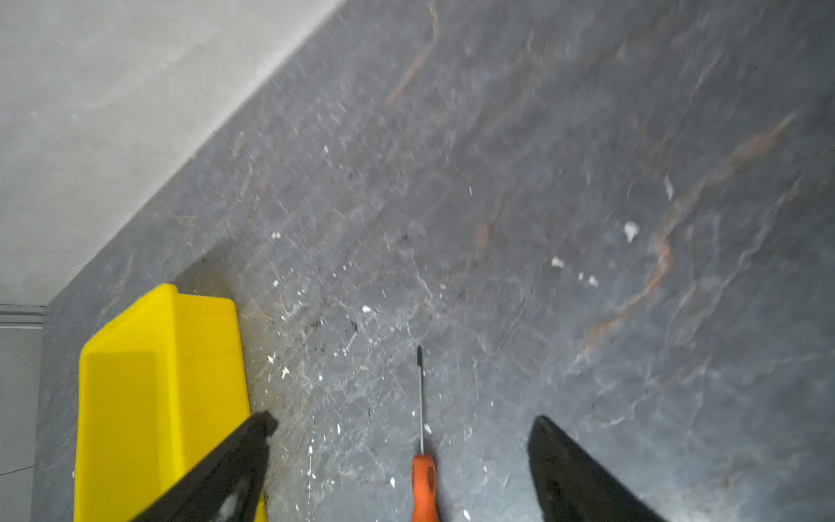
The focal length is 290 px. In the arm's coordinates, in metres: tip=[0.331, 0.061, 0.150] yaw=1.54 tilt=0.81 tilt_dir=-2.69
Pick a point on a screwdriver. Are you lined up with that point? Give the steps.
Screwdriver: at (424, 475)
Going straight down, the gripper lands at: (484, 372)
Error right in the image: about -0.045 m
Error up in the image: about -0.066 m
Image right, in the arm's axes = (cos(yaw), sin(yaw)) = (cos(1.54), sin(1.54)) = (0.031, 1.000)
Image up, in the arm's axes = (-sin(yaw), cos(yaw)) = (-1.000, 0.031)
Move = error right * image right + error up * image up = -0.045 * (0.031, 1.000) + (-0.066) * (-1.000, 0.031) = (0.065, -0.047) m
Target = tip + move = (0.331, 0.061) + (0.065, -0.047) = (0.396, 0.014) m
Distance to move = sqrt(0.065^2 + (-0.047)^2) = 0.080 m
Lined up (within 0.02 m)? 0.080 >= 0.02, so no
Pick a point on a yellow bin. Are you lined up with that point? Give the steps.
Yellow bin: at (140, 450)
Going straight down, the gripper lands at: (484, 372)
Error right in the image: about -0.392 m
Error up in the image: about -0.094 m
Image right, in the arm's axes = (cos(yaw), sin(yaw)) = (cos(1.54), sin(1.54)) = (0.031, 1.000)
Image up, in the arm's axes = (-sin(yaw), cos(yaw)) = (-1.000, 0.031)
Move = error right * image right + error up * image up = -0.392 * (0.031, 1.000) + (-0.094) * (-1.000, 0.031) = (0.082, -0.395) m
Target = tip + move = (0.331, 0.061) + (0.082, -0.395) = (0.413, -0.334) m
Distance to move = sqrt(0.082^2 + (-0.395)^2) = 0.403 m
Lined up (within 0.02 m)? 0.403 >= 0.02, so no
